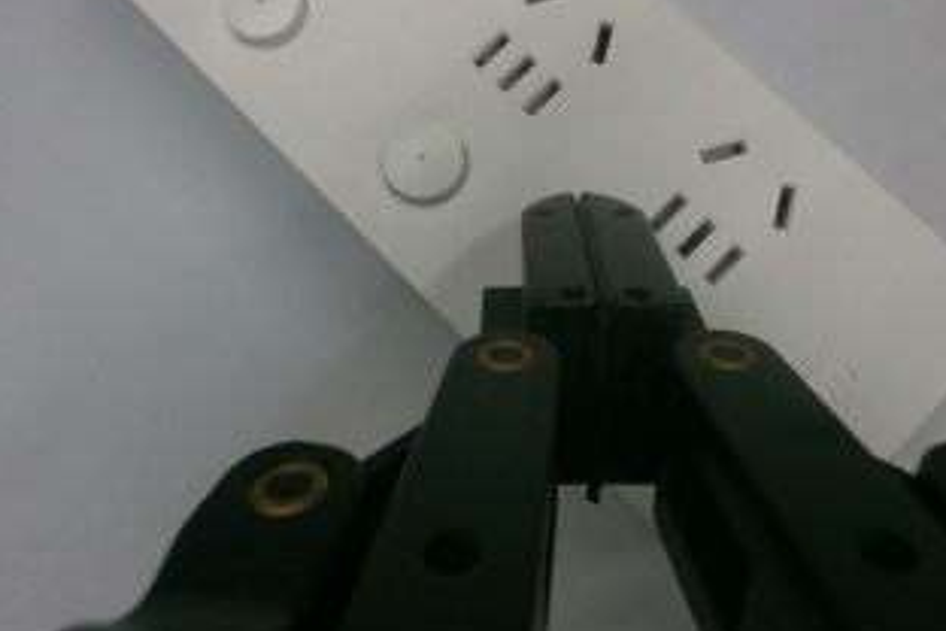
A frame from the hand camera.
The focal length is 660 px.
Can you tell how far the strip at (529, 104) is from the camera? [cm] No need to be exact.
Around 12 cm

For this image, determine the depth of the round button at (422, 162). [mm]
Around 112 mm

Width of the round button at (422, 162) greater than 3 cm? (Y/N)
N

